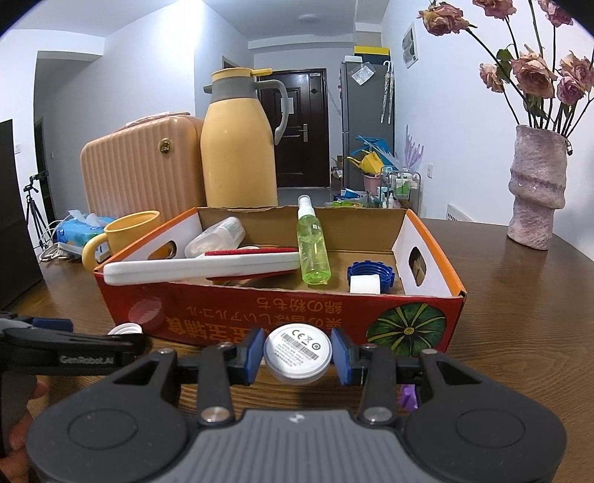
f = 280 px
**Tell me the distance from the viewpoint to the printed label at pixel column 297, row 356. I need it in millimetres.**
130 millimetres.

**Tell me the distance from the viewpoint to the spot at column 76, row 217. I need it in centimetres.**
41.7 centimetres.

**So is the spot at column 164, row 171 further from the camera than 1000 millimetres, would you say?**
No.

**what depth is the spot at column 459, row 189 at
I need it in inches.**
47.5 inches.

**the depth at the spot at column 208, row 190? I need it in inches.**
18.8 inches.

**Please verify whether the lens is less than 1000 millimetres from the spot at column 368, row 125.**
No.

